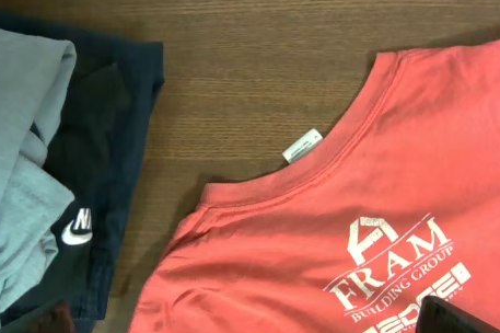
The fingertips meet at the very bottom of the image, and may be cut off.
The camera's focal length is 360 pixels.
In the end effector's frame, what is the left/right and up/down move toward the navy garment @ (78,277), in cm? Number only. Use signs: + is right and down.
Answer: (-11.5, 8.7)
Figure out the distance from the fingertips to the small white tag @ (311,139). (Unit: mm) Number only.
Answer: 210
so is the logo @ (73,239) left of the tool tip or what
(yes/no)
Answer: yes
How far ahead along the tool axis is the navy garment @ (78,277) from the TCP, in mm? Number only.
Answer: 119
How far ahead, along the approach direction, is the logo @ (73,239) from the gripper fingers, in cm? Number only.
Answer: 12.7
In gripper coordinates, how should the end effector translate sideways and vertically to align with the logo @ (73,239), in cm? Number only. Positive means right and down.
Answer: (-11.5, 6.1)
